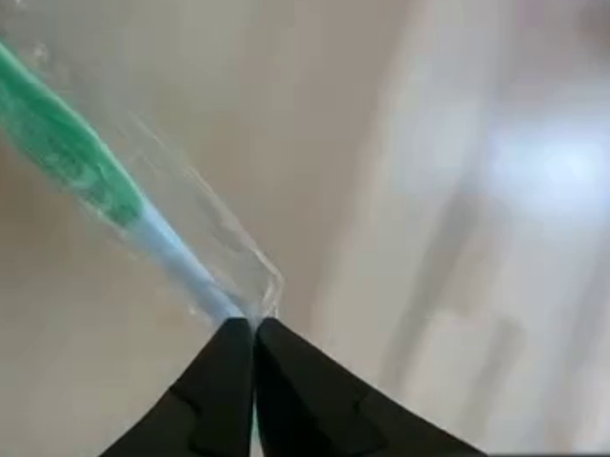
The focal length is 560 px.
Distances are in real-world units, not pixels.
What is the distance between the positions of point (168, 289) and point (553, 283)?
0.14 meters

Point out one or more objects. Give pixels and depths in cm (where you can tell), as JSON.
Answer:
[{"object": "clear wrapper", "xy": [238, 298]}, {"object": "wrapped green toothbrush", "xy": [30, 118], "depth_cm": 10.4}]

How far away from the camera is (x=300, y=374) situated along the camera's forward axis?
0.08 meters

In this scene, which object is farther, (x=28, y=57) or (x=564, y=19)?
(x=564, y=19)

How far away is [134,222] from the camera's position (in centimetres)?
12.1

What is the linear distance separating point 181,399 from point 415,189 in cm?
10.7

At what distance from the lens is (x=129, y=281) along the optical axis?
124 millimetres

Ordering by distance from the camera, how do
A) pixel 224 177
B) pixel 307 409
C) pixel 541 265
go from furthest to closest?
pixel 541 265
pixel 224 177
pixel 307 409

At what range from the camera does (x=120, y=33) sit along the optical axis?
0.11 meters

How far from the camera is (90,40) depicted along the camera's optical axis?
0.11m

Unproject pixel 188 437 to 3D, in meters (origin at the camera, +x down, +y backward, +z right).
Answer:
(0.024, -0.062, -0.013)

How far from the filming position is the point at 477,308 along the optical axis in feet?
0.63

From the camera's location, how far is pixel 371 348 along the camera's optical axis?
172 mm

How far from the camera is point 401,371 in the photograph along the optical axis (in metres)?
0.18

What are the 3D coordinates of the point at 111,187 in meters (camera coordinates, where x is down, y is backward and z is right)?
(-0.009, -0.116, -0.041)

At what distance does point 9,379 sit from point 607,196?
7.66 inches

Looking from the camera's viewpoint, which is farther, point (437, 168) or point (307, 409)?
point (437, 168)

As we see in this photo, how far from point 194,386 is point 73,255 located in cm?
5.5
